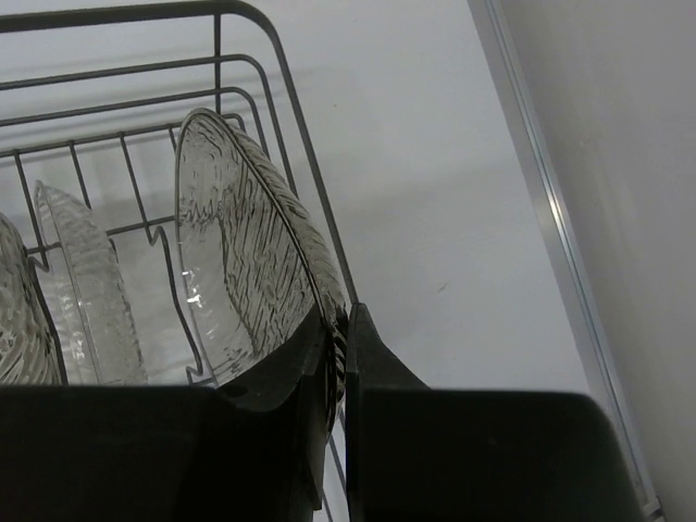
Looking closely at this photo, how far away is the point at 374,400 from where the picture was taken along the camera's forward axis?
0.033 m

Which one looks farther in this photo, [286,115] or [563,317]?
[563,317]

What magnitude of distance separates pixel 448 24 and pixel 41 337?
380mm

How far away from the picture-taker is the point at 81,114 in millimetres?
281

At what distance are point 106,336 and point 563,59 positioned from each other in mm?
433

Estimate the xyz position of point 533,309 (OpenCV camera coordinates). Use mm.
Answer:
(156, 46, 377)

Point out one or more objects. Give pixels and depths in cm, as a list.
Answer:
- metal rail [549, 207]: 41.3 cm
- smoky ribbed plate [234, 256]: 19.1 cm

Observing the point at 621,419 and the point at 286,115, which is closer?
the point at 286,115

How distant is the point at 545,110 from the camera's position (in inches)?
16.58

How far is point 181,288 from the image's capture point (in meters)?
0.291

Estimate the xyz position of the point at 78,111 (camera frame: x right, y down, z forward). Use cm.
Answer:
(-18.4, -9.7, 27.8)

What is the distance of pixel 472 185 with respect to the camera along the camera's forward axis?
0.371m

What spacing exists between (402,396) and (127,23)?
1.181 ft

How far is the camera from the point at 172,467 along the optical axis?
31 millimetres

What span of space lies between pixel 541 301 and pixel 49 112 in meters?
0.406

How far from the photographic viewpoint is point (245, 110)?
12.46 inches

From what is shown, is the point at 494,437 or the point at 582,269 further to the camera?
the point at 582,269

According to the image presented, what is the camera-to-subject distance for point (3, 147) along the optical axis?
0.890 ft
